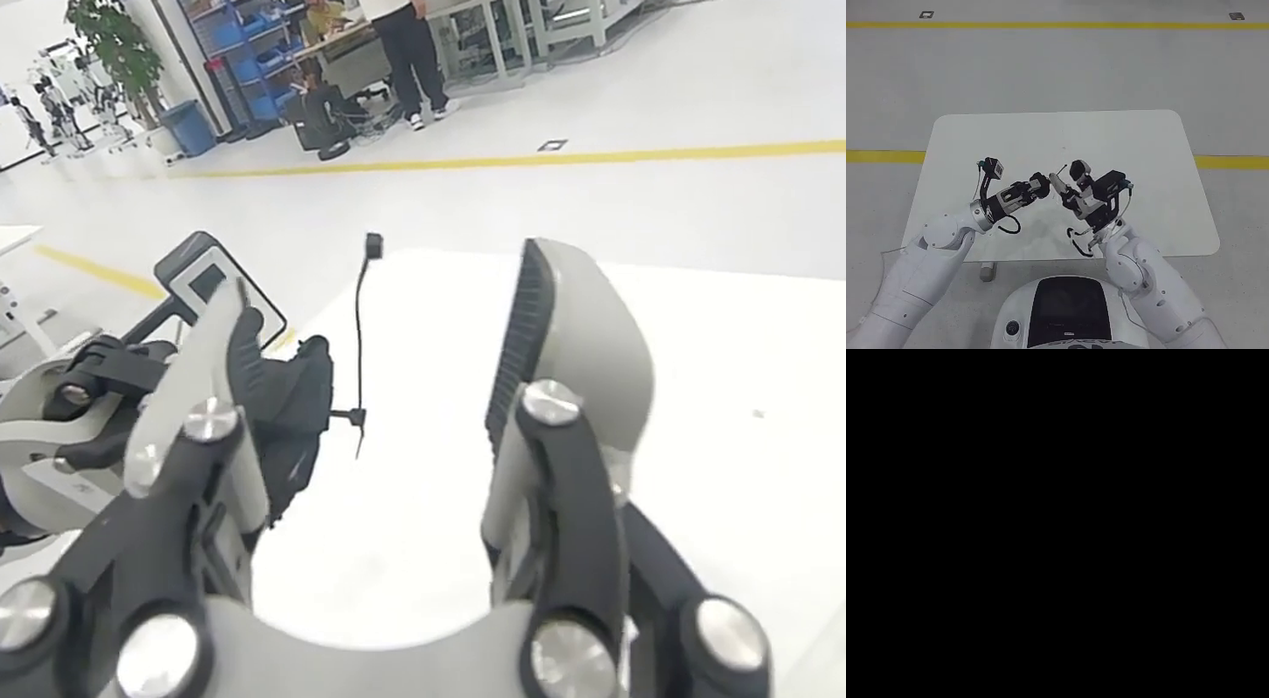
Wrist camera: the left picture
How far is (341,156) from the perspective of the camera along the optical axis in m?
3.702

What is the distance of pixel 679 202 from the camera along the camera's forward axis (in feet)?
6.607

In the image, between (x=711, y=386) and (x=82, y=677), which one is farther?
(x=711, y=386)

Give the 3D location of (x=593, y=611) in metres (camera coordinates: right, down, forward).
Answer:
(0.018, 0.029, 0.068)

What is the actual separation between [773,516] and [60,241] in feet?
17.085

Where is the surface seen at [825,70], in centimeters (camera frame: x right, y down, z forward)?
(172.0, -121.9, 238.4)

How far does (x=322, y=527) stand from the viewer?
48.6 cm

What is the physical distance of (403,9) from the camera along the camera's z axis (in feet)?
10.580

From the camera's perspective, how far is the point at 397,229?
2.552 metres

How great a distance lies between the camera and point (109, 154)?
5.690m

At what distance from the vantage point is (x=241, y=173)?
4.166 meters

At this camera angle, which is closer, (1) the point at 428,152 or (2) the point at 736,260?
(2) the point at 736,260

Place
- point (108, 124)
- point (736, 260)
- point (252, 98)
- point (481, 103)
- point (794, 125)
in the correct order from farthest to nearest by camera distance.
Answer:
point (108, 124)
point (252, 98)
point (481, 103)
point (794, 125)
point (736, 260)

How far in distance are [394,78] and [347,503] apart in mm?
3753

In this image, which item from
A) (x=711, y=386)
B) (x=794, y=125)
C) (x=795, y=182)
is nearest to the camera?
(x=711, y=386)

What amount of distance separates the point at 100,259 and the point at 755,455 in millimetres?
4091

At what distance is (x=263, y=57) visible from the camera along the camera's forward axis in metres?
4.514

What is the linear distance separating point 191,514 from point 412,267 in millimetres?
745

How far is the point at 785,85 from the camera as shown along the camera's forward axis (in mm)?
2428

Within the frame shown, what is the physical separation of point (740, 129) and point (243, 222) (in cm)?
261.4

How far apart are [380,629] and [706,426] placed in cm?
28.8

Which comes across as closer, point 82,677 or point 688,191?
point 82,677

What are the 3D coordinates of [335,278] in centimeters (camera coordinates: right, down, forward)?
(-39.0, -32.4, 232.1)
